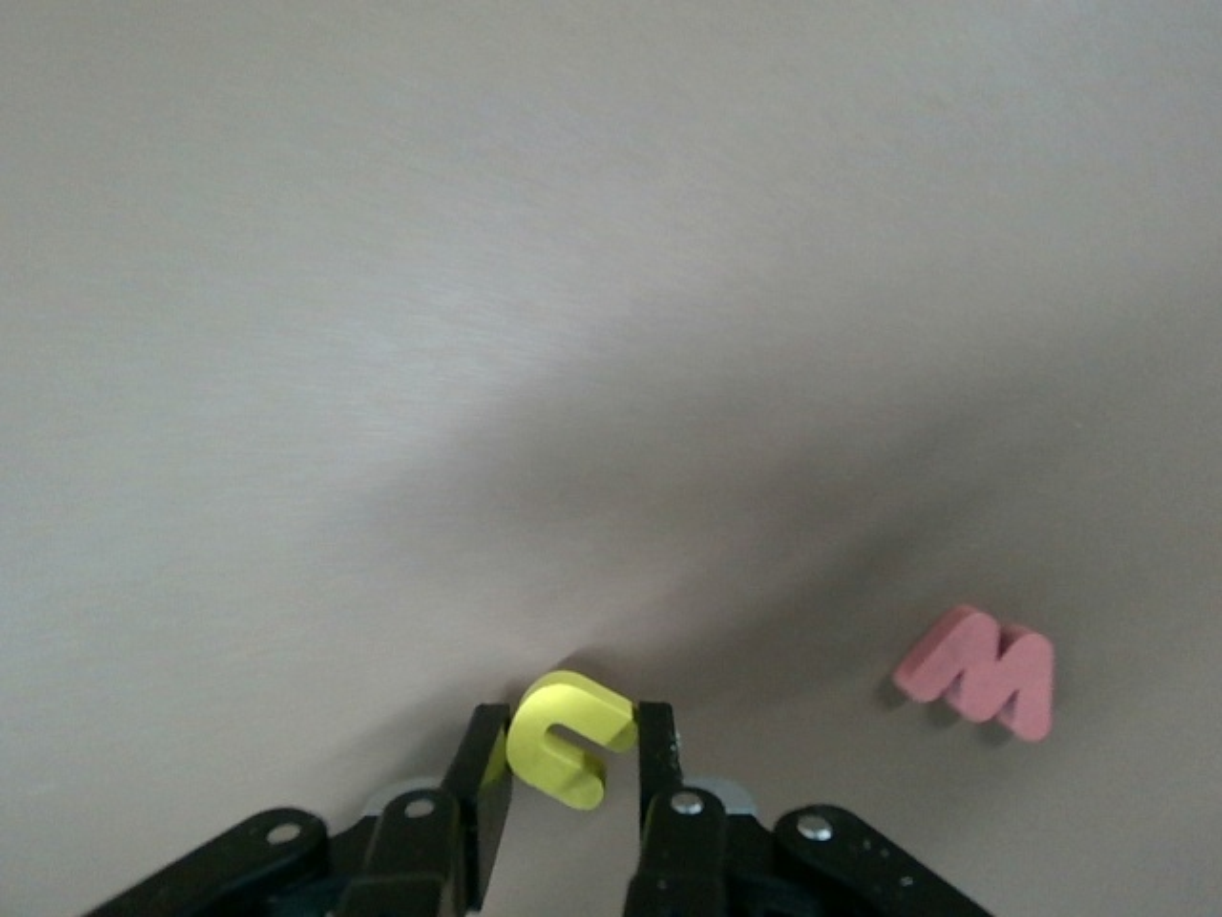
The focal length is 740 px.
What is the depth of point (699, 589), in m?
0.171
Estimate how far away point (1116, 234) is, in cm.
16.8
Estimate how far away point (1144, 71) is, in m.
0.166
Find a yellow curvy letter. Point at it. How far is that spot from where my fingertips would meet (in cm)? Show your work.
Where the fingertips would meet: pixel (570, 746), depth ~ 16.4 cm
Yellow curvy letter: pixel (569, 702), depth ~ 15.0 cm
Ahead = object depth - fingertip depth = 15.0 - 16.4 = -1.4 cm
Right of the fingertips ~ 0.1 cm
Down from the fingertips ~ -1.5 cm
Distance = sqrt(ahead**2 + right**2 + down**2) = sqrt((-1.4)**2 + 0.1**2 + (-1.5)**2) = 2.1 cm
